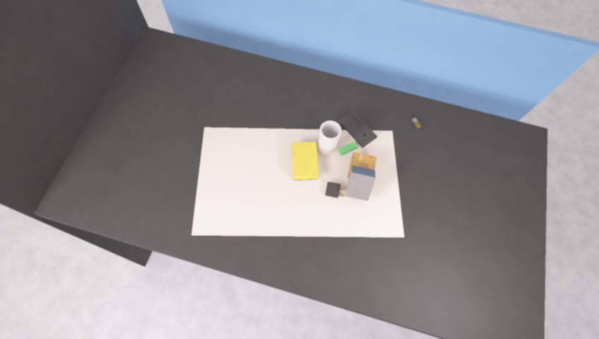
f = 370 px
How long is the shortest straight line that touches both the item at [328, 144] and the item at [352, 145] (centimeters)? 0.9 centimetres
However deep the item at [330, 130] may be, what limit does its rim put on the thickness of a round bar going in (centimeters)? 5.4 centimetres
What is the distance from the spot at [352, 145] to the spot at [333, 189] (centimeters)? 15.9 centimetres
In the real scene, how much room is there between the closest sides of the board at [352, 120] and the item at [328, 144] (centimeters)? 6.0 centimetres
